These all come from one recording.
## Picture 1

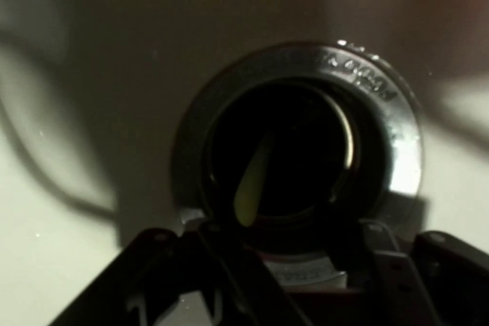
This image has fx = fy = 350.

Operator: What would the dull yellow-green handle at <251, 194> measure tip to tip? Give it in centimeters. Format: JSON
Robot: {"value_cm": 4.2}
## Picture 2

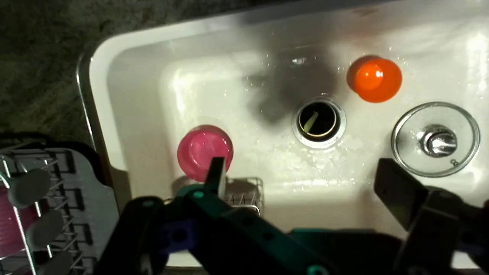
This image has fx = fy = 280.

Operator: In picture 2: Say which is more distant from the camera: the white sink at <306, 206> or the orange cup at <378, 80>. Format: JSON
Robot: {"value": "white sink"}
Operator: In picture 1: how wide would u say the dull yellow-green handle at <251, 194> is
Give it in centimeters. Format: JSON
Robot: {"value_cm": 1.1}
